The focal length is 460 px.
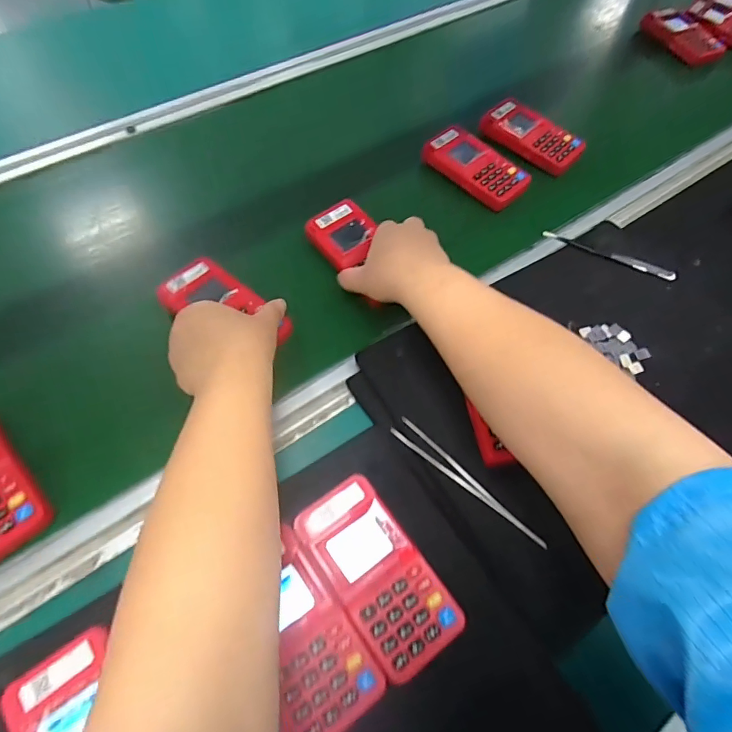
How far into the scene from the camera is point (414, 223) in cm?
43.6

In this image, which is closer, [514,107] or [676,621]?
[676,621]

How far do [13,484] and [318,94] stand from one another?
1.07 m

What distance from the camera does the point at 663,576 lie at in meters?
0.19

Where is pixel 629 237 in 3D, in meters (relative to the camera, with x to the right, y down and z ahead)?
(0.276, -0.135, 0.482)

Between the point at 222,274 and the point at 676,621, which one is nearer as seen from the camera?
the point at 676,621

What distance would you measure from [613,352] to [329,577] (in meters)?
0.30

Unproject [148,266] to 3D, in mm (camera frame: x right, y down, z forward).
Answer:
(-317, -145, 670)

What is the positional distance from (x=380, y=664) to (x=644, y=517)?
0.18 meters

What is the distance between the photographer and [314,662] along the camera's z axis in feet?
0.93

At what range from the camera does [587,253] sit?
1.491 ft

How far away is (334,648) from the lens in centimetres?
28.7

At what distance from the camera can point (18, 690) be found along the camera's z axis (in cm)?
26.7

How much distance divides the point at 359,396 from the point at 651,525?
238mm

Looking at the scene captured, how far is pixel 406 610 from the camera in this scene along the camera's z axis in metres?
0.30

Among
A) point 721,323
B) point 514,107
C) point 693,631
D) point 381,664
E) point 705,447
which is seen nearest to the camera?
point 693,631

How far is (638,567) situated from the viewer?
0.641 feet

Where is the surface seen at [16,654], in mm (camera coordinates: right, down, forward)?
(-219, 181, 288)

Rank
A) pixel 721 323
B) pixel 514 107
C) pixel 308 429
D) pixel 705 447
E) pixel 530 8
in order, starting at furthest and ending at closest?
pixel 530 8
pixel 514 107
pixel 721 323
pixel 308 429
pixel 705 447

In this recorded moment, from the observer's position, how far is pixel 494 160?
20.79 inches

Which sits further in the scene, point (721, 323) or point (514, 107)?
point (514, 107)

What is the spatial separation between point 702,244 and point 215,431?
50.7 cm
